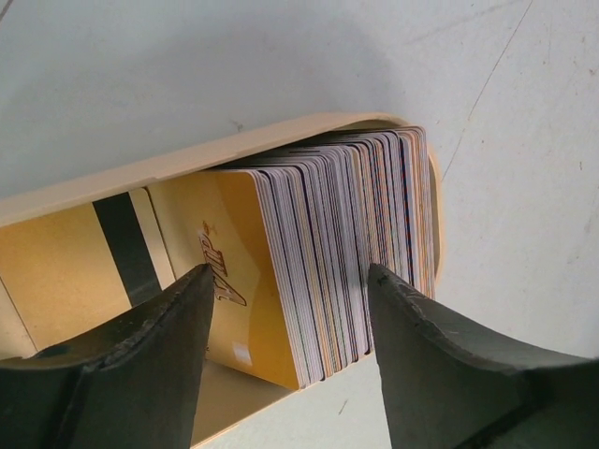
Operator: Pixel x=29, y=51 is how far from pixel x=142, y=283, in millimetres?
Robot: 89 mm
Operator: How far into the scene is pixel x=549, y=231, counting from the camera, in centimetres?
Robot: 28.9 cm
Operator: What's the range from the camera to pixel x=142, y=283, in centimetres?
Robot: 15.9 cm
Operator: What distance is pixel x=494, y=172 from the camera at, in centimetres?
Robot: 24.6 cm
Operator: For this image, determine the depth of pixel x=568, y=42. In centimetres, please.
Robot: 24.5 cm
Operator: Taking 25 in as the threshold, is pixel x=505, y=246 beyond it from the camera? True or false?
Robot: False
